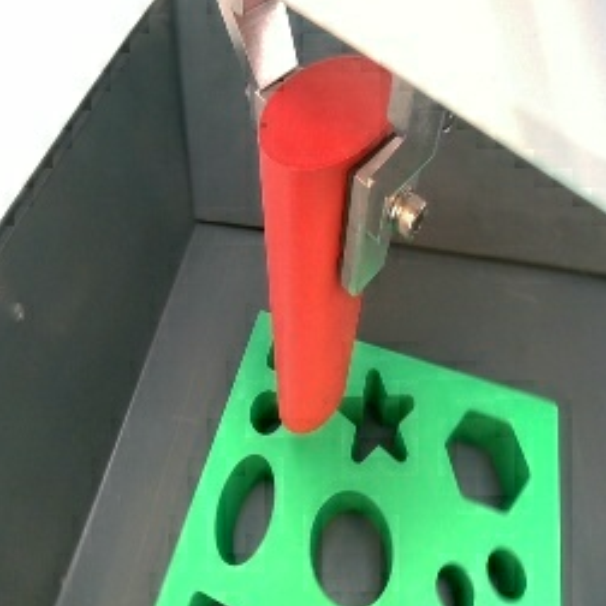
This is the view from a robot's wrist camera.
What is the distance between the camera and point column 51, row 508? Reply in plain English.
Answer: The estimated depth of point column 51, row 508 from the camera is 28.6cm.
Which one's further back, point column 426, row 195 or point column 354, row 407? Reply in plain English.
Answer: Measured from the camera, the farther of point column 426, row 195 and point column 354, row 407 is point column 426, row 195.
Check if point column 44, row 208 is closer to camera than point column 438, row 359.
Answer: yes
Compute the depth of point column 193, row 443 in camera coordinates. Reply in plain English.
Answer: From where the picture was taken, point column 193, row 443 is about 33.1cm away.
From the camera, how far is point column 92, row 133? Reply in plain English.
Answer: Measured from the camera, point column 92, row 133 is 32.1cm away.
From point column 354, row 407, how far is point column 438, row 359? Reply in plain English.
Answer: The vector from point column 354, row 407 to point column 438, row 359 has a length of 10.0cm.
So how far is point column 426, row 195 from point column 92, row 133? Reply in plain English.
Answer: Taking depth into account, point column 426, row 195 and point column 92, row 133 are 31.4cm apart.
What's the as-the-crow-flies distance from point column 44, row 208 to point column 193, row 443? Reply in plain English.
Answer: The vector from point column 44, row 208 to point column 193, row 443 has a length of 18.7cm.
